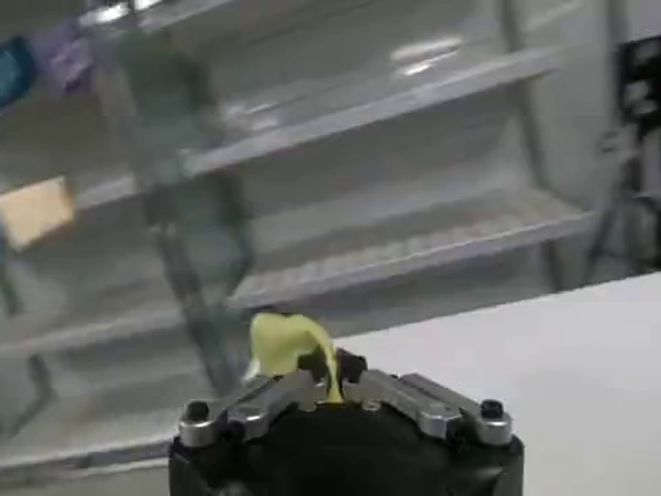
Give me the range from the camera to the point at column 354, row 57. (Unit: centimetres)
132.8 centimetres
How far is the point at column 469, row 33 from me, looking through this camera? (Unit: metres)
1.303 metres
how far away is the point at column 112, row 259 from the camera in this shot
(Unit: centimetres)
151.9 centimetres
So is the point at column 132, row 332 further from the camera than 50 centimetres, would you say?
Yes
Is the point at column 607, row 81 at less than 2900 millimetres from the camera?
Yes
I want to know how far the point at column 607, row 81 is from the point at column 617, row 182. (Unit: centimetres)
28.3 centimetres
